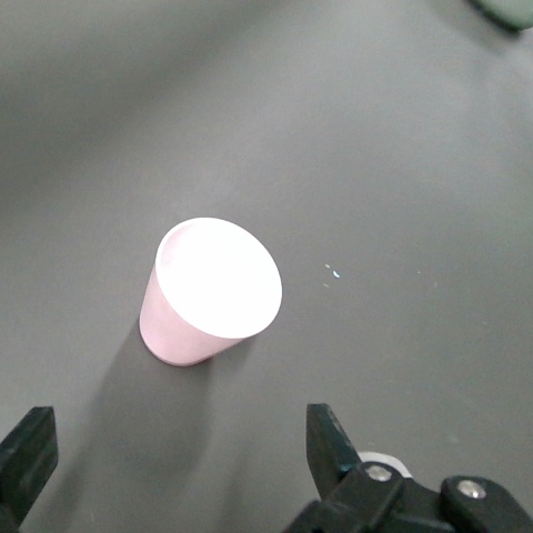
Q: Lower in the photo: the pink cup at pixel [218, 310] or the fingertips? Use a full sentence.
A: In the photo, the fingertips appear lower than the pink cup at pixel [218, 310].
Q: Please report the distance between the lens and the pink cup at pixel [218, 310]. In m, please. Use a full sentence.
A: From where the picture was taken, the pink cup at pixel [218, 310] is about 0.248 meters away.
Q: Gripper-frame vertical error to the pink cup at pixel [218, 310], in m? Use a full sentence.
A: Viewed through the wrist-mounted camera, the pink cup at pixel [218, 310] is displaced vertically from the gripper's boresight by 0.032 meters up.
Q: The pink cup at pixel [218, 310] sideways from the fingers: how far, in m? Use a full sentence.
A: Relative to the jaws, the side-to-side position of the pink cup at pixel [218, 310] is 0.015 meters to the right.
